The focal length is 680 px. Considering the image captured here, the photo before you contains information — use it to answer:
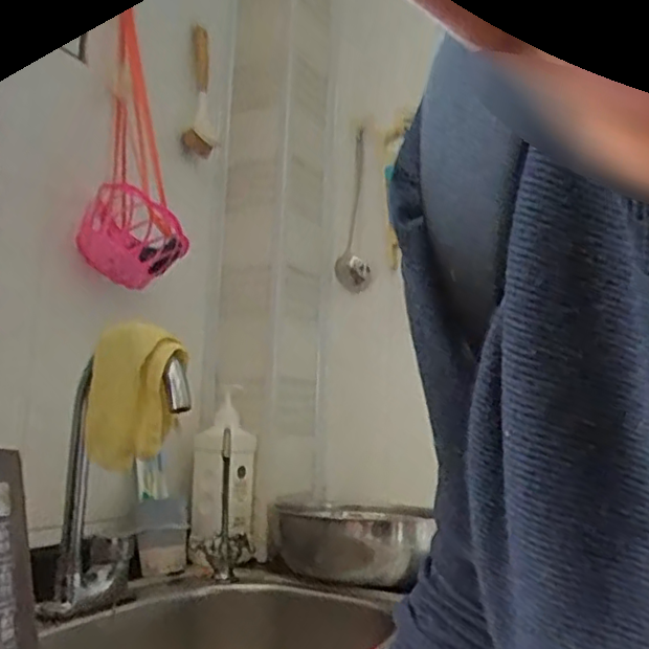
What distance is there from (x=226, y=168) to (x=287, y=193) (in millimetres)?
181

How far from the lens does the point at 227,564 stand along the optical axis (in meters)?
1.016

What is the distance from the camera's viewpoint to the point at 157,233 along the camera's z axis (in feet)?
3.326

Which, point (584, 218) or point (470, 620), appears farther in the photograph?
point (470, 620)

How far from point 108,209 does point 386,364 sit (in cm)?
59.6

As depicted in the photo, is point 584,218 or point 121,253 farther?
point 121,253

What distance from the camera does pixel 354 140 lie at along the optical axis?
4.667ft

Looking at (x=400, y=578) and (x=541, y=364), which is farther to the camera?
(x=400, y=578)

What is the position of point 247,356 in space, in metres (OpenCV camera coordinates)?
(-0.155, 0.064, 1.358)

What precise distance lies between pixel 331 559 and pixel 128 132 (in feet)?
2.501

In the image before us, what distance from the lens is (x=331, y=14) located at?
4.826 feet

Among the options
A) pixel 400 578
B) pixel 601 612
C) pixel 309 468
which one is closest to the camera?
pixel 601 612

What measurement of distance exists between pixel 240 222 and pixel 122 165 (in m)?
0.322

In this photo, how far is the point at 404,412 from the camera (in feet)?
4.377

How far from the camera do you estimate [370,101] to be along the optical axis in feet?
4.588

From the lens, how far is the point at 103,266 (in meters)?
1.068

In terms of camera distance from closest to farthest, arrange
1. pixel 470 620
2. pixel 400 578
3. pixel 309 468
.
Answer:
1. pixel 470 620
2. pixel 400 578
3. pixel 309 468

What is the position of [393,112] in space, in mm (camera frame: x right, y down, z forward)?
(140, -431, 1375)

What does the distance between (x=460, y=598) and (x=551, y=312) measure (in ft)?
0.693

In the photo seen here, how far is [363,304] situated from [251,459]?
0.370 metres

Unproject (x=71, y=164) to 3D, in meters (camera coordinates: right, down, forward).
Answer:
(-0.412, -0.260, 1.100)

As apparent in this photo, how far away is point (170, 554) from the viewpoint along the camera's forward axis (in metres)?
1.044

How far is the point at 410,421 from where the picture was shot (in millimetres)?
1333
